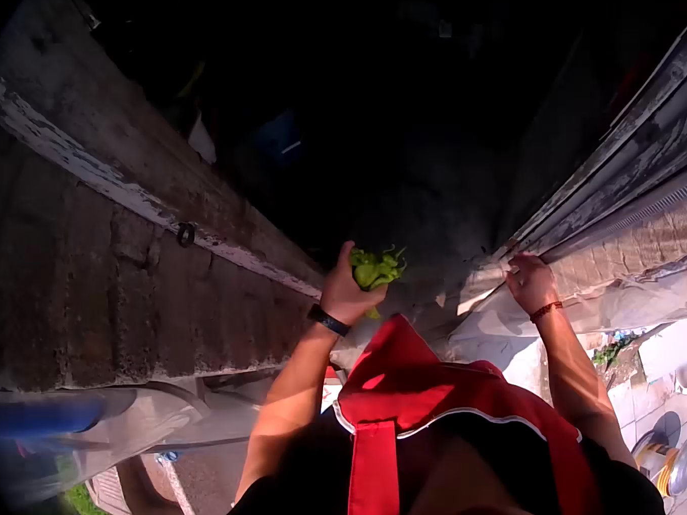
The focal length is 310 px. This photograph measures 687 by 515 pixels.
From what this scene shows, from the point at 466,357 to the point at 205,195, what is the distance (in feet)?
4.176

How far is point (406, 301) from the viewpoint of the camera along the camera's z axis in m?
1.288

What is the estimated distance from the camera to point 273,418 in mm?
353

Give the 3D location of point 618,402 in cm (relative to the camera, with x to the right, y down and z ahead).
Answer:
(144.0, 82.0, 103.3)

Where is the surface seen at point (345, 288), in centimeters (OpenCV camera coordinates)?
(0.3, 4.3, 43.4)

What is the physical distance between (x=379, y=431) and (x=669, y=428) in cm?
212.4

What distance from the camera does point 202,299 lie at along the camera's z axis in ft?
1.176

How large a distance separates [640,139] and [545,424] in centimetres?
53.1

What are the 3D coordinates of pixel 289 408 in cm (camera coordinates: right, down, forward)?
(-7.8, 19.1, 36.1)

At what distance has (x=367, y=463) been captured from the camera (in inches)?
7.80

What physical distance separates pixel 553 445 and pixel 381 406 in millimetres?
166

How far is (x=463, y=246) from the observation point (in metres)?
1.303

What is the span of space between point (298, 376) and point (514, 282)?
15.09 inches

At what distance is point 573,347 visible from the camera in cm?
35.6

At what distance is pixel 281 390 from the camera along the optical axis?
385 millimetres

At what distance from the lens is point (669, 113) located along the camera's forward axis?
236 millimetres

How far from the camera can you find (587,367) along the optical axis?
0.326 meters

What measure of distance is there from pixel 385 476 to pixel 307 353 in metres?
0.238
